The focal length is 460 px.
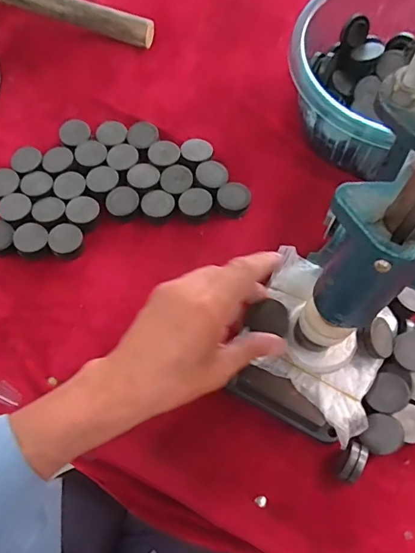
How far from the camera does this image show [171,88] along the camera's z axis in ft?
1.826

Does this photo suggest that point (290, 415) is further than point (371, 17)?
No

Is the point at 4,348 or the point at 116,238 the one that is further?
the point at 116,238

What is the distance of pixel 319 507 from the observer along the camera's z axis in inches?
14.11

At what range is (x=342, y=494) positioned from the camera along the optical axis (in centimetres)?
36.0

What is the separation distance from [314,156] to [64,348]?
318 millimetres

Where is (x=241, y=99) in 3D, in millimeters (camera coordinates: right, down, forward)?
(35, -194, 545)

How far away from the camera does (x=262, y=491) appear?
1.191ft

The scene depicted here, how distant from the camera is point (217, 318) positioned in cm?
29.5

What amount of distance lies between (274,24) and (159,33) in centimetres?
14.0

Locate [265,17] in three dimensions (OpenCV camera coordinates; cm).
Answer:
(6.8, -31.4, 61.3)

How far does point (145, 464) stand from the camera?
0.351 meters

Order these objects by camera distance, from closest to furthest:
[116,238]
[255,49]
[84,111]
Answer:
[116,238] < [84,111] < [255,49]

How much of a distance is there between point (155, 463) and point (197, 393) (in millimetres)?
89

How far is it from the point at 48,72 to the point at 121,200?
206 millimetres

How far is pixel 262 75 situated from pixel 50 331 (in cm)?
37.9

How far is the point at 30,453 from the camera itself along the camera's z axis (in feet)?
0.934

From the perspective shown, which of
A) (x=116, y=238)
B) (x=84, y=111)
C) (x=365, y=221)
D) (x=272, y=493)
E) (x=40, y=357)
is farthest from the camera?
(x=84, y=111)

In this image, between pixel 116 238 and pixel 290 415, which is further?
pixel 116 238

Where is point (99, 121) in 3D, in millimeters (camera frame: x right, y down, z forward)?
(-120, -167, 516)

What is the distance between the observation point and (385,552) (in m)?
0.338

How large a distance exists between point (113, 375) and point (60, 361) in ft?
0.419

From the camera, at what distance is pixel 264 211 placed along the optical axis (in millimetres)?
478
